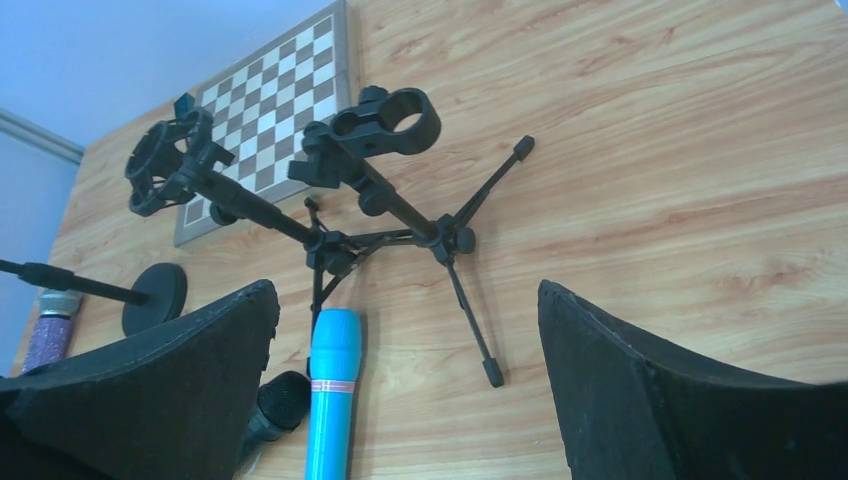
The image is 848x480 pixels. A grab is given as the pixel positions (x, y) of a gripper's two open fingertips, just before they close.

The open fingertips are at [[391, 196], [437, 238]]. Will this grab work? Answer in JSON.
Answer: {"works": true}

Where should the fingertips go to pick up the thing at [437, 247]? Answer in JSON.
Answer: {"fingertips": [[405, 250], [430, 187]]}

